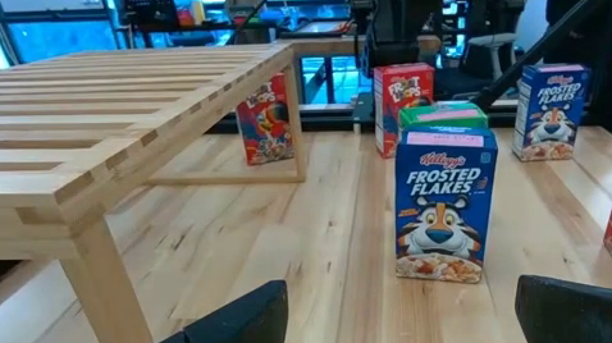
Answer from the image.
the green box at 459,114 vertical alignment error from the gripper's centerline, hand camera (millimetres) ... 22 up
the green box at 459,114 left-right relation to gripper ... right
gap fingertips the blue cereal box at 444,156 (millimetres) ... 223
